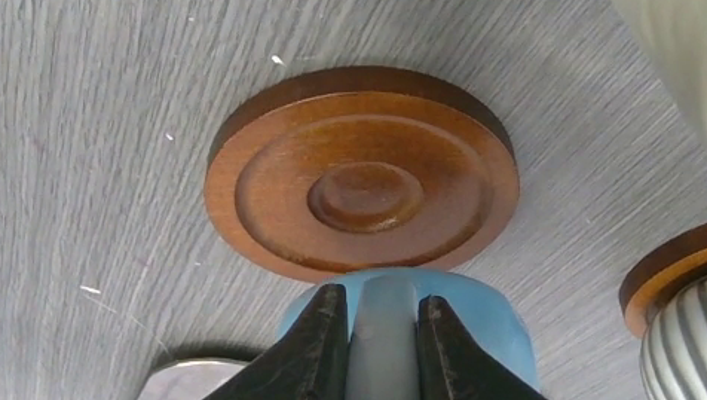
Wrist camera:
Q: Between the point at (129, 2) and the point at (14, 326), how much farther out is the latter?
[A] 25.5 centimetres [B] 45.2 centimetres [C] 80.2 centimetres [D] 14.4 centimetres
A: [D]
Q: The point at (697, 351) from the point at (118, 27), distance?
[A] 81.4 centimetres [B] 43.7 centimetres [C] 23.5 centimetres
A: [C]
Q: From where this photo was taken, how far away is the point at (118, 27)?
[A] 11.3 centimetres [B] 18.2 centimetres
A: [B]
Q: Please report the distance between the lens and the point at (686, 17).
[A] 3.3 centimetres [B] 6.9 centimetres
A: [B]
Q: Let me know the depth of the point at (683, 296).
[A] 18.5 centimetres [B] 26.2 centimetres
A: [B]
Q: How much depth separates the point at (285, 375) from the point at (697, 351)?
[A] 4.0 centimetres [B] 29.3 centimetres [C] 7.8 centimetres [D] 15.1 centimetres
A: [D]
